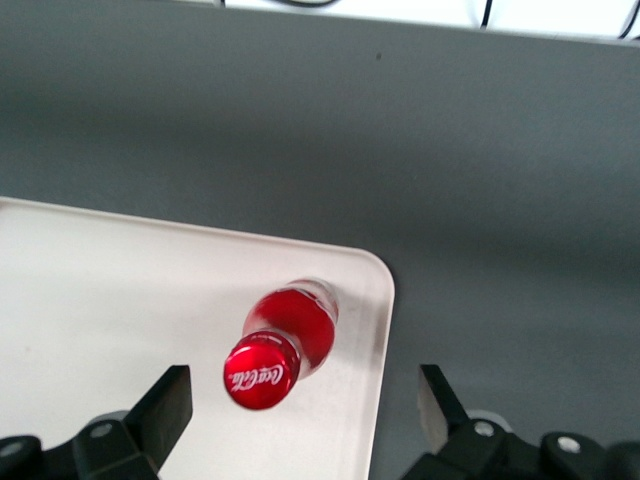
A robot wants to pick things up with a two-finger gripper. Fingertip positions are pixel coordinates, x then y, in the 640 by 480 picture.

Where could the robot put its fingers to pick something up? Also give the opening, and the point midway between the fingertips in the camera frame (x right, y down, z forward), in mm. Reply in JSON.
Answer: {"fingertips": [[238, 310], [324, 370]], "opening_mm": 57, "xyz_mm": [-23, 54, 207]}

